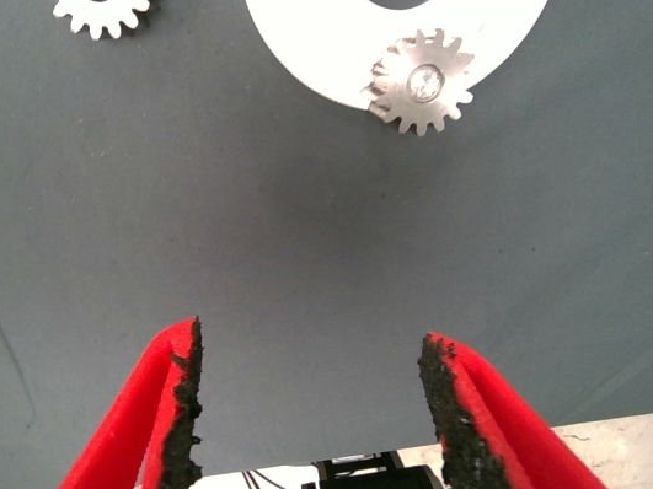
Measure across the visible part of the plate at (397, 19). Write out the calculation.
Actual span ≈ 12.6 cm
Opposite edges: (252, 19), (536, 19)
Span in pixels = 536 − 252 = 284 px
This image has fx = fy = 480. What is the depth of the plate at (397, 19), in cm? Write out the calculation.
Depth = focal length × actual span ÷ span in pixels = 480 × 12.6 ÷ 284 = 21.3 cm
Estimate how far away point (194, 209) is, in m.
0.250
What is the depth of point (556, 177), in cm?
25.0
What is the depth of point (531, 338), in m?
0.294
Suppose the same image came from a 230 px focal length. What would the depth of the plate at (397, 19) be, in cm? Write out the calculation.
Depth = focal length × actual span ÷ span in pixels = 230 × 12.6 ÷ 284 = 10.2 cm
